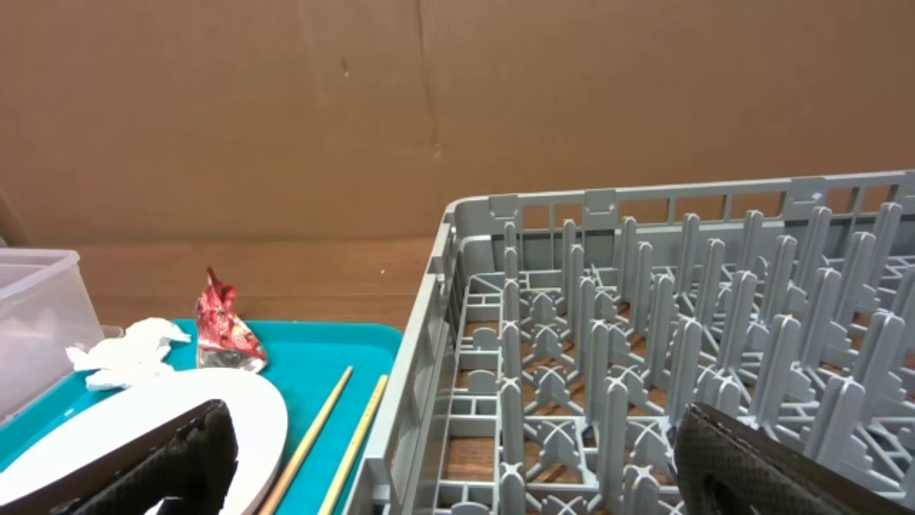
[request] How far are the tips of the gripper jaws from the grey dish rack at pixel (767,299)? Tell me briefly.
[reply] My estimate: 38.8 cm.
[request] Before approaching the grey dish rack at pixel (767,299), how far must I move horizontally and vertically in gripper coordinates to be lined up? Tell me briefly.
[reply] Shift 25.9 cm to the right and 12.1 cm down.
